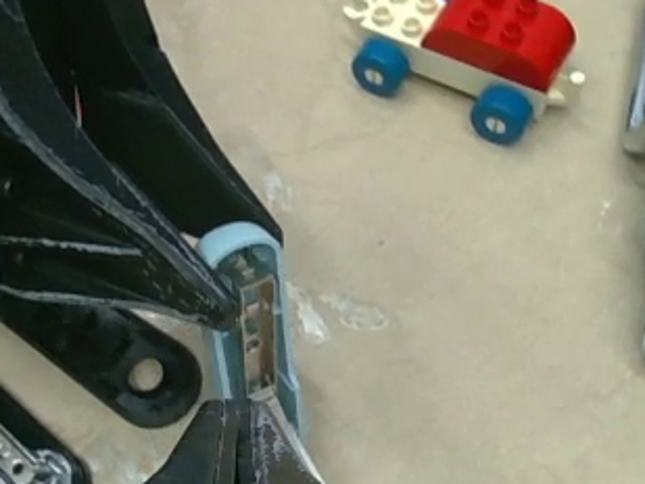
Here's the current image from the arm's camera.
How far is the spot at pixel (x=57, y=190) from where the picture was taken? Report lengths in cm. Round it.
25
Which one is closer to the lens, the spot at pixel (x=489, y=11) or the spot at pixel (x=61, y=184), in this image?
spot at pixel (x=61, y=184)
How much extra distance from the camera does the spot at pixel (x=508, y=97) have compared with the spot at pixel (x=42, y=92)? Report lengths in cm. Round it.
17
Tell me which of the spot at pixel (x=86, y=213) and the spot at pixel (x=247, y=9) is more distant from the lens.
spot at pixel (x=247, y=9)
Give an estimate of the distance between the spot at pixel (x=61, y=184) and the spot at pixel (x=489, y=11). Report lengths in cm. Round it.
23
Give me the direct distance from the spot at pixel (x=57, y=190) to the spot at pixel (x=42, y=92). Report lengths in cm. Round it.
3
